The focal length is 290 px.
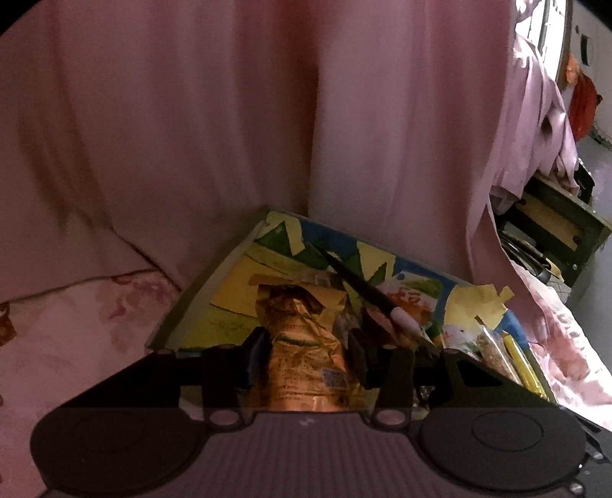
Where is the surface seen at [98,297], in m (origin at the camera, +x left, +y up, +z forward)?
(0.157, -0.024, 0.168)

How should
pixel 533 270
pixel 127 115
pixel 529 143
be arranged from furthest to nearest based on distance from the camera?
1. pixel 529 143
2. pixel 533 270
3. pixel 127 115

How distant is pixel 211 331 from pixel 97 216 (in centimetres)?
16.7

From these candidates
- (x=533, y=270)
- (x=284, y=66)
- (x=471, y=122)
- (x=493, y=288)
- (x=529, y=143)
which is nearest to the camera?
(x=284, y=66)

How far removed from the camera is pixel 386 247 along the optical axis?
0.359 meters

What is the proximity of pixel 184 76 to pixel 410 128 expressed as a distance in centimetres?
25.6

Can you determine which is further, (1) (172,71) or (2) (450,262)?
(2) (450,262)

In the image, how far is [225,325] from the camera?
0.677 feet

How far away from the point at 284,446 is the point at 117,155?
0.251 meters

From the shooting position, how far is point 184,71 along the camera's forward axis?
190mm

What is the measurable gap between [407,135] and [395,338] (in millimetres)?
248

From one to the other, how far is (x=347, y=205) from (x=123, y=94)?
0.892 feet

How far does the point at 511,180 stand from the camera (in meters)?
0.533

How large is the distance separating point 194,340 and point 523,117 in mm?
802

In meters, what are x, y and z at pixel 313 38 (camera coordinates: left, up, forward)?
(-0.004, 0.213, 0.204)

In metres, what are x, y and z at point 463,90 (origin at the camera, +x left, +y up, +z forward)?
(-0.191, 0.216, 0.264)

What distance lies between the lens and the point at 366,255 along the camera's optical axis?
348 millimetres

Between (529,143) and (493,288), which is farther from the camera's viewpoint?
(529,143)

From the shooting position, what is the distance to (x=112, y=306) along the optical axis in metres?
0.169

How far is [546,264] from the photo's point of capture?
18.18 inches

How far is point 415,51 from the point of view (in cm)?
24.2

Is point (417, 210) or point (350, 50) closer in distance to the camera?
point (350, 50)

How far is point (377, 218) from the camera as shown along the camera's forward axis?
1.157 ft
